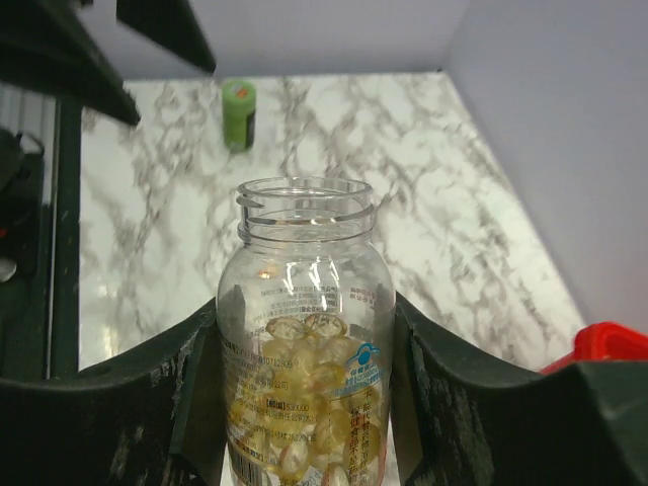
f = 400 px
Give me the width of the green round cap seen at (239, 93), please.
I'd say 4.7cm.
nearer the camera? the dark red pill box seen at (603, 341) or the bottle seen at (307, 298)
Looks like the bottle.
